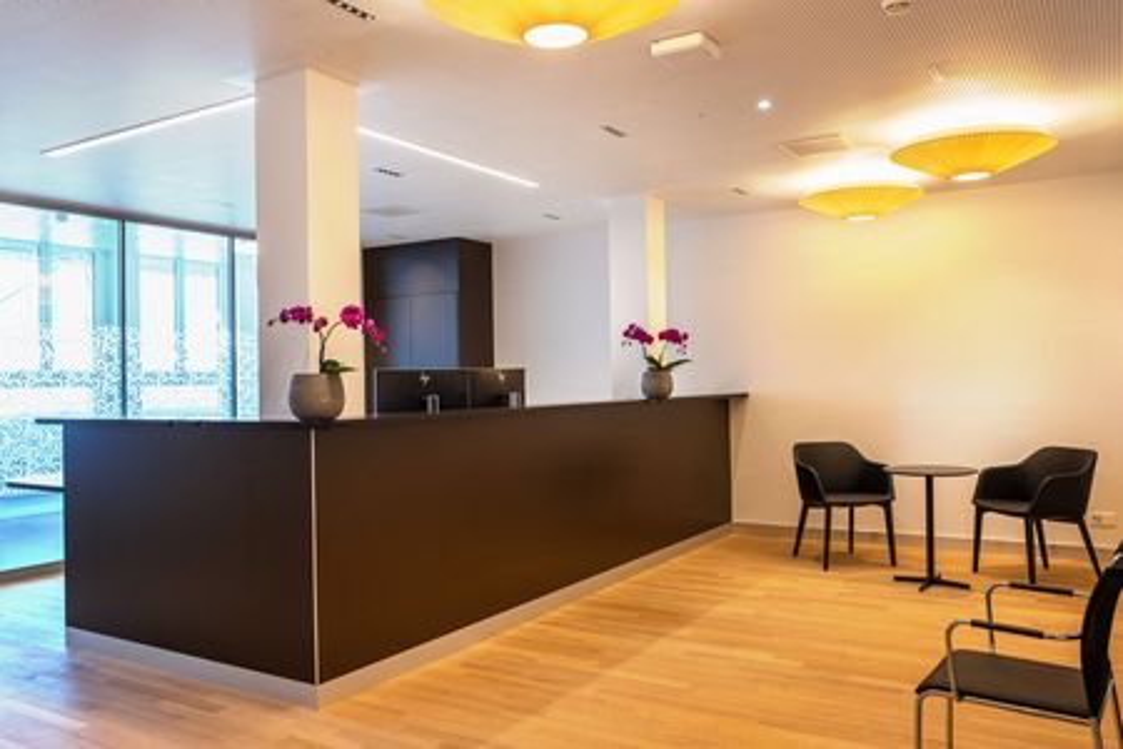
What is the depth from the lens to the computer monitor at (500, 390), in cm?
571.5
